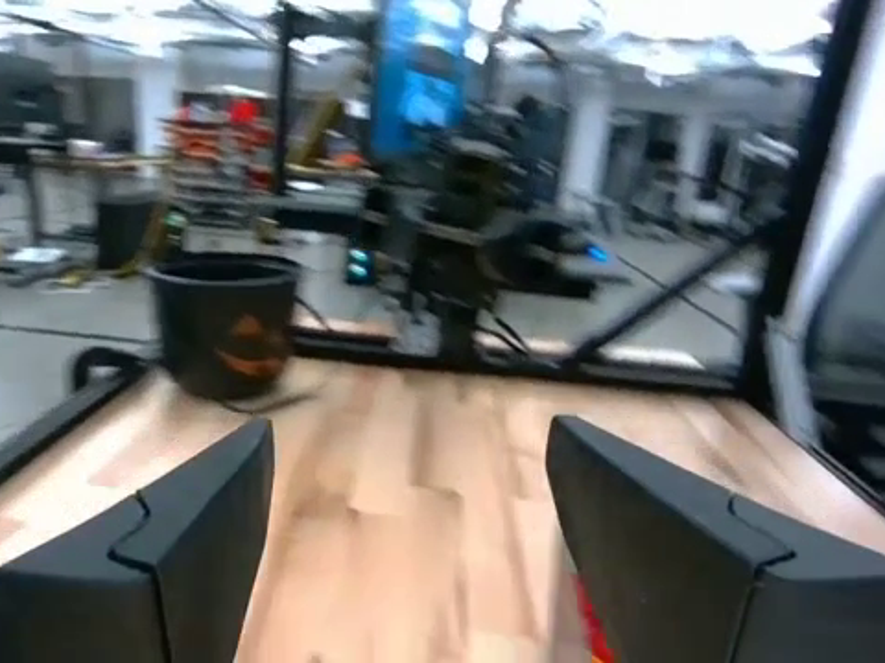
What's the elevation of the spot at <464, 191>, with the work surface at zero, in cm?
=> 23.4 cm
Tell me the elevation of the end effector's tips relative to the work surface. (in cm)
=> 23.2 cm
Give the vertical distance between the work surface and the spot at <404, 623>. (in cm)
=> 0.0 cm
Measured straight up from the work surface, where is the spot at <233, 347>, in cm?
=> 6.2 cm
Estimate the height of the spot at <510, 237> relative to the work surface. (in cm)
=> 20.3 cm
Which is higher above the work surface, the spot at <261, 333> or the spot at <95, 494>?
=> the spot at <261, 333>
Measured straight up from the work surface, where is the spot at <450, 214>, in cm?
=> 21.4 cm
